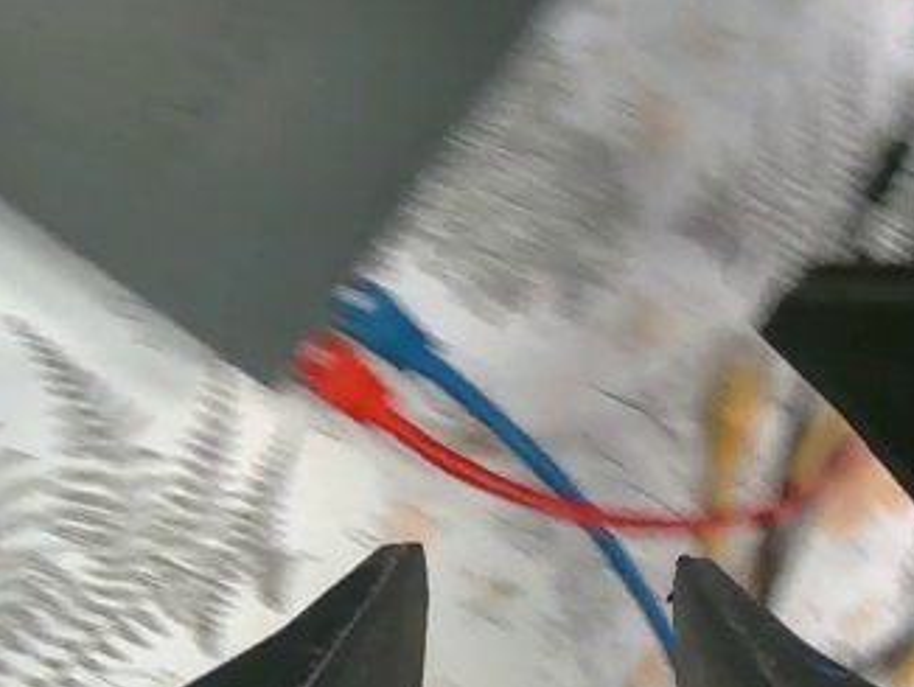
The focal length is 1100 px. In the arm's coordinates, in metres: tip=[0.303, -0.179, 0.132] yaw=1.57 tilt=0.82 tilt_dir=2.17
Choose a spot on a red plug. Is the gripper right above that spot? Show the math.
Red plug: pixel (337, 374)
Spot straight below the gripper: (169, 344)
Gap right in the picture ≈ 0.029 m
Gap up in the picture ≈ -0.009 m
Picture right, in the arm's axes = (cos(yaw), sin(yaw)) = (cos(1.57), sin(1.57)) = (0.001, 1.000)
Picture up, in the arm's axes = (-sin(yaw), cos(yaw)) = (-1.000, 0.001)
Move = gap right × picture right + gap up × picture up = 0.029 × (0.001, 1.000) + (-0.009) × (-1.000, 0.001) = (0.009, 0.029) m
New position = tip + move = (0.303, -0.179) + (0.009, 0.029) = (0.312, -0.150) m
Length of the move = √(0.009² + 0.029²) = 0.030 m
Lined up (within 0.02 m)? 0.030 ≥ 0.02, so no
